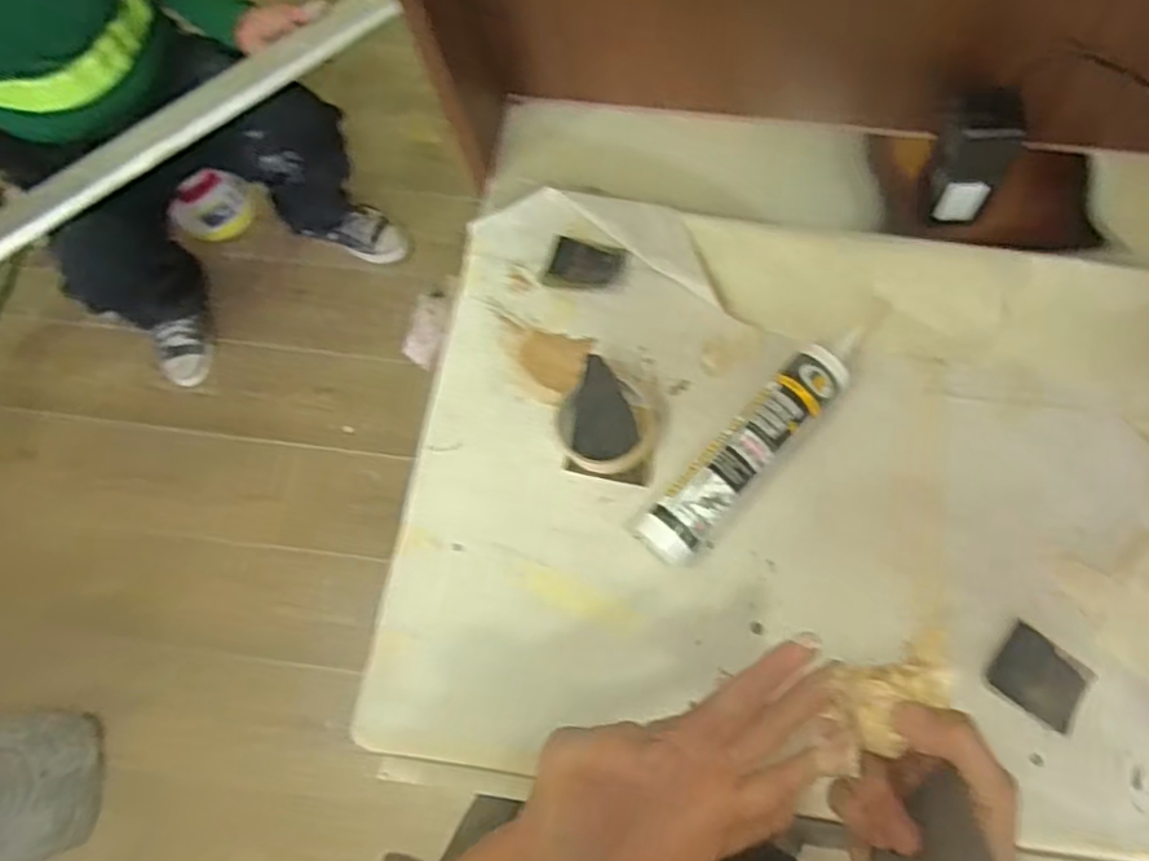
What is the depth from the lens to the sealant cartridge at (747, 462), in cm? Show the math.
Edge pixels: (861, 338), (652, 553)
Actual size across the line of sight: about 24.6 cm
Size in pixels = sqrt((861 - 652)^2 + (553 - 338)^2) = 300 px
Focal length: about 770 px
Distance = focal length * actual size / size in pixels = 770 * 24.6 / 300 = 63.1 cm
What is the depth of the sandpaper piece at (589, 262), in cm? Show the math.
Edge pixels: (548, 257), (623, 274)
Actual size across the line of sight: about 7.0 cm
Size in pixels = sqrt((623 - 548)^2 + (274 - 257)^2) = 77 px
Distance = focal length * actual size / size in pixels = 770 * 7.0 / 77 = 70.0 cm
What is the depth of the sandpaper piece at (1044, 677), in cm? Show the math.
Edge pixels: (997, 648), (1080, 706)
Actual size across the line of sight: about 7.7 cm
Size in pixels = sqrt((1080 - 997)^2 + (706 - 648)^2) = 101 px
Distance = focal length * actual size / size in pixels = 770 * 7.7 / 101 = 58.7 cm
